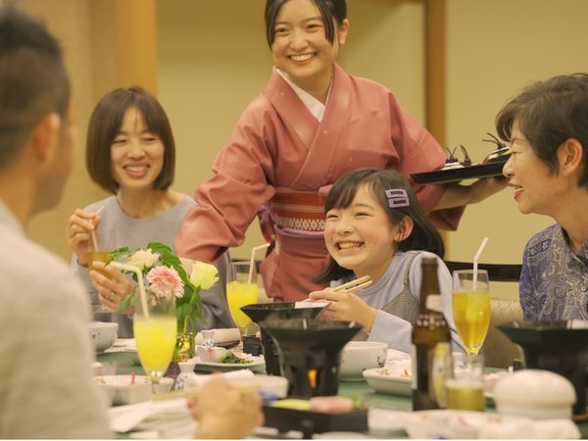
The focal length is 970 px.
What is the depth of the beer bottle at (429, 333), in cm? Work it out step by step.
Opposite edges: (431, 256), (432, 409)
Physical size ≈ 25.5 cm
Apparent size = √((432 − 431)² + (409 − 256)²) = 153 px
Distance = focal length × physical size ÷ apparent size = 970 × 25.5 ÷ 153 = 161.7 cm
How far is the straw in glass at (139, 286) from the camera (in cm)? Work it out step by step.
Opposite edges: (111, 261), (147, 316)
Physical size ≈ 13.3 cm
Apparent size = √((147 − 111)² + (316 − 261)²) = 66 px
Distance = focal length × physical size ÷ apparent size = 970 × 13.3 ÷ 66 = 195.5 cm
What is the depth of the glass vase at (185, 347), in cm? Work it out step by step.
Opposite edges: (183, 333), (183, 361)
Physical size ≈ 6.7 cm
Apparent size = 361 − 333 = 28 px
Distance = focal length × physical size ÷ apparent size = 970 × 6.7 ÷ 28 = 232.1 cm
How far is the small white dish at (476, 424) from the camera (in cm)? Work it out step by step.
Opposite edges: (404, 424), (531, 424)
Physical size ≈ 18.5 cm
Apparent size = 531 − 404 = 127 px
Distance = focal length × physical size ÷ apparent size = 970 × 18.5 ÷ 127 = 141.3 cm
